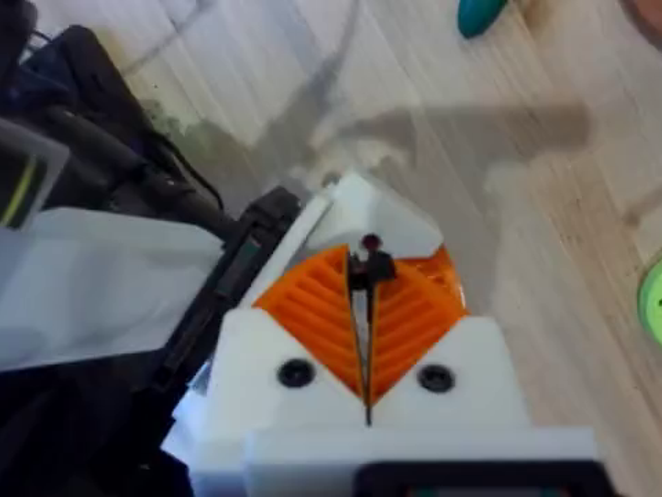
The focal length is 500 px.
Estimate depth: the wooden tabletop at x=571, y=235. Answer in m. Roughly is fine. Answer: ~0.38 m
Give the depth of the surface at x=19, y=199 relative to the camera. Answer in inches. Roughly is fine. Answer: ~5 in
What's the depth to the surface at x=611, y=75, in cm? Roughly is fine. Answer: ~35 cm
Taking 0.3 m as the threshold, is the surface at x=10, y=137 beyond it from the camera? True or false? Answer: false
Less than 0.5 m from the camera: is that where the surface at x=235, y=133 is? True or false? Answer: true
